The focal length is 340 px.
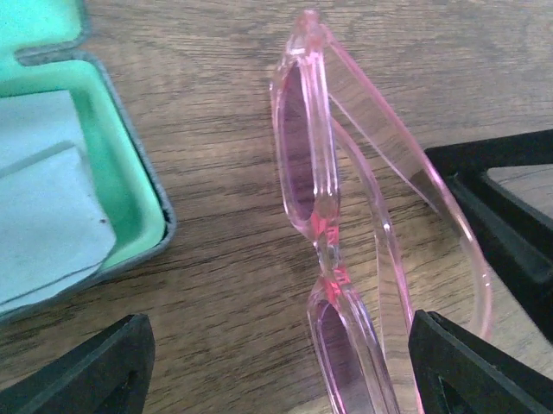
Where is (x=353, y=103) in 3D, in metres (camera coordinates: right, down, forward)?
(0.033, -0.047, 0.149)

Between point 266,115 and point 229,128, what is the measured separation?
17 mm

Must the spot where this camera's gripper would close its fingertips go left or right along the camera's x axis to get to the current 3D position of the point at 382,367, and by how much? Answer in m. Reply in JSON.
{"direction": "right", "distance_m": 0.035}

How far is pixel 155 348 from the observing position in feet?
0.319

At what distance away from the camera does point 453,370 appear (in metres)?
0.072

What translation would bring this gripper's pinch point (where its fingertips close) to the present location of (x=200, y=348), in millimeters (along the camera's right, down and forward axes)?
(-27, 11, 16)

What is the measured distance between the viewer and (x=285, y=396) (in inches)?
4.57

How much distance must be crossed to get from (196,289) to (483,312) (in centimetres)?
12.5

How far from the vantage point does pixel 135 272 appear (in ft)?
0.360

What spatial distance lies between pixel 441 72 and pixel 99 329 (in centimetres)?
18.8

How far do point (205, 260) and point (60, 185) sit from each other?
0.049m

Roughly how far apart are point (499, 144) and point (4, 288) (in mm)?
151

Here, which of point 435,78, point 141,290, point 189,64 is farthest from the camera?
point 435,78

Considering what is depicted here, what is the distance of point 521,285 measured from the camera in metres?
0.103

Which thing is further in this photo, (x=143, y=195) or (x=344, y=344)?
(x=344, y=344)

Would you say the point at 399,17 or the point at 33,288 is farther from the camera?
the point at 399,17

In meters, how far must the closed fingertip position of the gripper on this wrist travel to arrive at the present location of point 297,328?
0.029

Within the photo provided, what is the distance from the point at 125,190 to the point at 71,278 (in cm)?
3.0

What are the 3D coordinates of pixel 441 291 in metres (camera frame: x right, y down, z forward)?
(0.069, 0.035, 0.144)

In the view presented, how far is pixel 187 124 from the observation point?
125 mm

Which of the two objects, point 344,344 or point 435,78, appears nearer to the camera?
point 344,344

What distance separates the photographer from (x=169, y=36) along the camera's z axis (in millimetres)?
131

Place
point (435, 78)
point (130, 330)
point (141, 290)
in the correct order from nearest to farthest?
point (130, 330)
point (141, 290)
point (435, 78)

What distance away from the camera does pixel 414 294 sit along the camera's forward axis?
14.0 cm

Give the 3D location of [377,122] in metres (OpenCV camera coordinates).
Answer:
(0.043, -0.039, 0.150)

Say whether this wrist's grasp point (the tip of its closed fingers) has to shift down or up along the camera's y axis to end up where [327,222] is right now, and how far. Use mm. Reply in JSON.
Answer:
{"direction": "up", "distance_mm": 30}

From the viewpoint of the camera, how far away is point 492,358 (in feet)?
0.211
